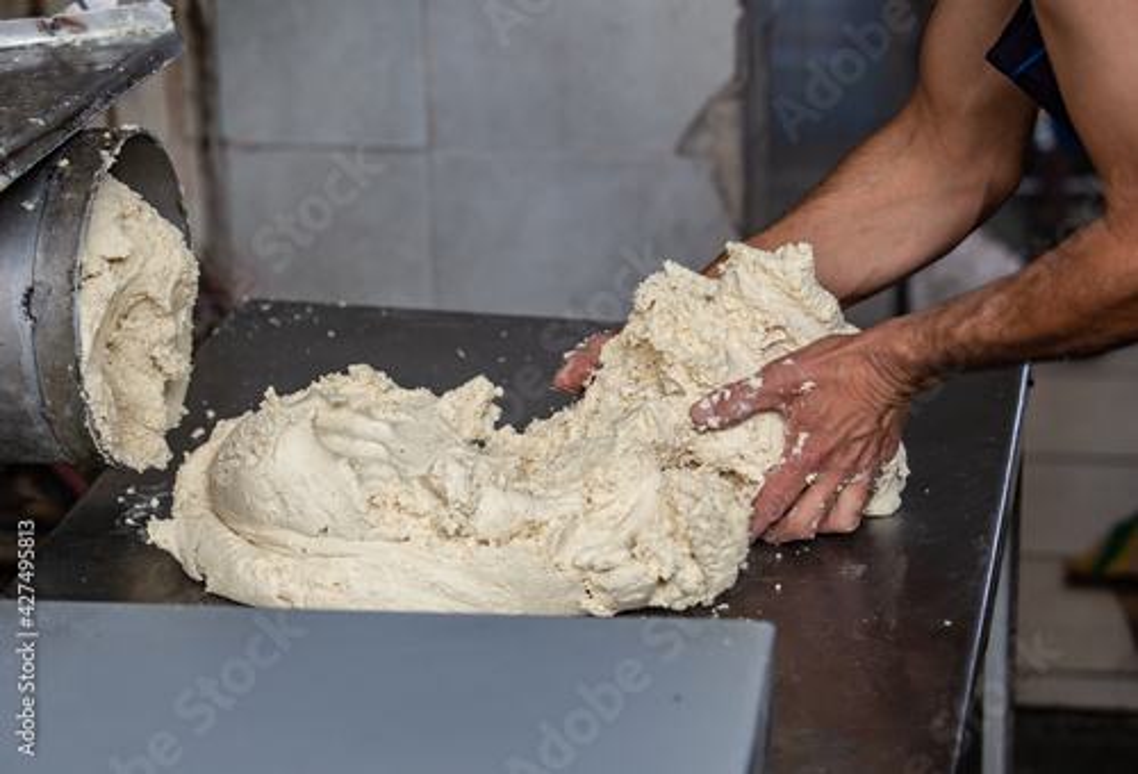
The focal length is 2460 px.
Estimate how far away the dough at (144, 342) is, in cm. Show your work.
Edges: (139, 193), (114, 463)
Real span ~ 18.7 cm
Apparent span = sqrt((139 - 114)**2 + (463 - 193)**2) = 271 px
Distance from the camera = focal length * real span / apparent span = 2460 * 18.7 / 271 = 169.7 cm
